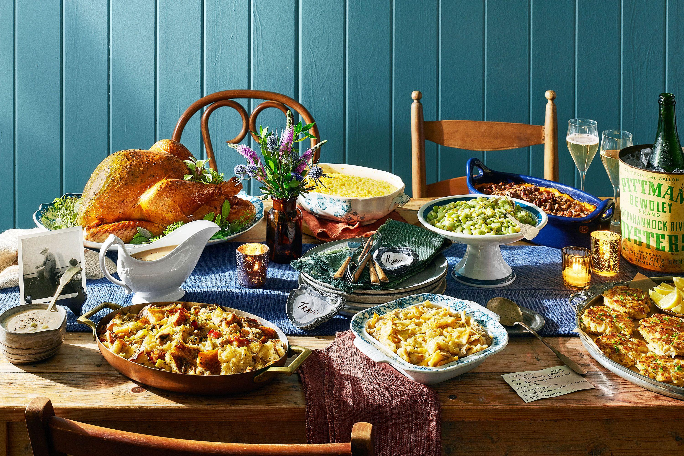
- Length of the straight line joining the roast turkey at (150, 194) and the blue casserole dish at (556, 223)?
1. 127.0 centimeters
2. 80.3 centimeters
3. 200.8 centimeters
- 2. 80.3 centimeters
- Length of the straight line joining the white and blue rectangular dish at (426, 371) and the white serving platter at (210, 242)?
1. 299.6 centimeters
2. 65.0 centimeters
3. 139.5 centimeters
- 2. 65.0 centimeters
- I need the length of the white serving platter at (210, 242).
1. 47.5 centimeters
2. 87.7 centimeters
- 1. 47.5 centimeters
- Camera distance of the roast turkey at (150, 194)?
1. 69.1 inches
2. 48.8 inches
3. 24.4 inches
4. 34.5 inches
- 1. 69.1 inches
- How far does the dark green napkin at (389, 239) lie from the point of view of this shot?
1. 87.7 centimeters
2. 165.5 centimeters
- 2. 165.5 centimeters
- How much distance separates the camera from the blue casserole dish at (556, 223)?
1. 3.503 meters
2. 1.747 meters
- 2. 1.747 meters
